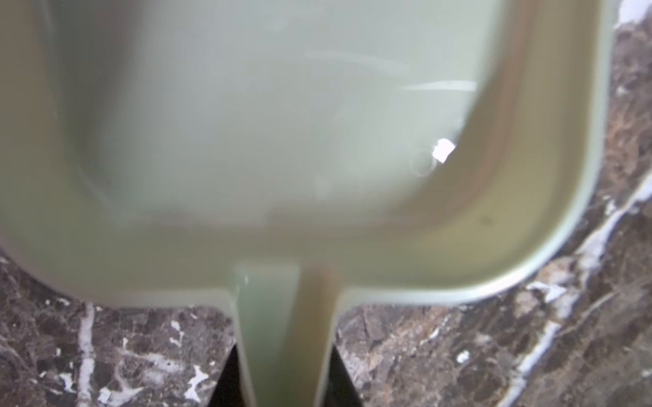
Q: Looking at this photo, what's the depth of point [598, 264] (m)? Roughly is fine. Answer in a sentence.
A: Along the camera's viewing axis, point [598, 264] is 0.13m out.
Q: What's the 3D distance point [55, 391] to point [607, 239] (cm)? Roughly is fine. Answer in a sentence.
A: Point [55, 391] and point [607, 239] sit about 22cm from each other.
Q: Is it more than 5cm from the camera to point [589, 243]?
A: yes
